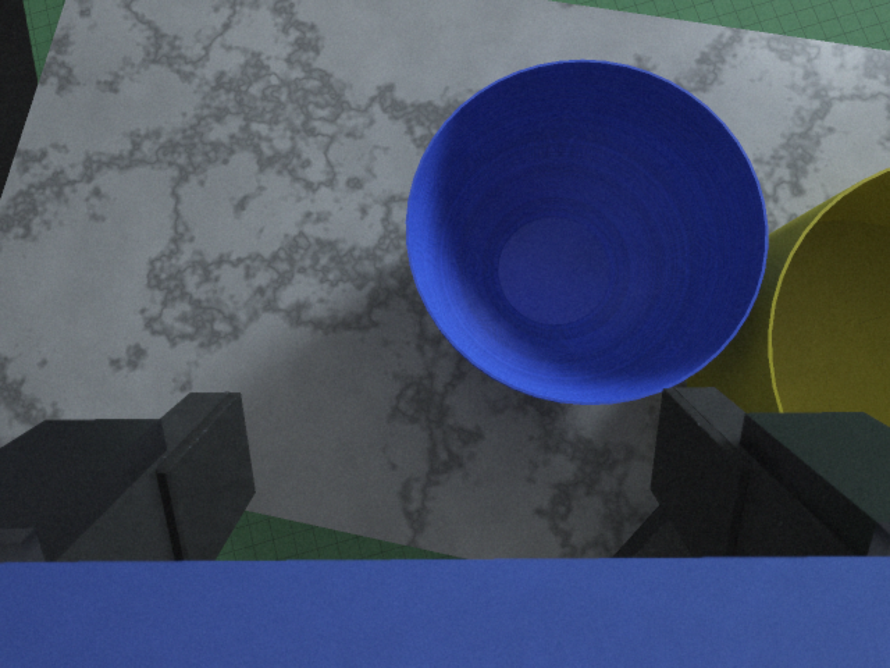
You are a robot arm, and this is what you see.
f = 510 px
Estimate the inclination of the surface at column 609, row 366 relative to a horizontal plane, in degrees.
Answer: 53
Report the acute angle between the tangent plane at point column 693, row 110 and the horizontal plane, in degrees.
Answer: 88
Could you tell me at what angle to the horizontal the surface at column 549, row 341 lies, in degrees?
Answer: 36
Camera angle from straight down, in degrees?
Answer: 8
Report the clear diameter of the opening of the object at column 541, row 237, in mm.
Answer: 132
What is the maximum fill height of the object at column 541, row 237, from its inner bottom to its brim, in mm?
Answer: 66
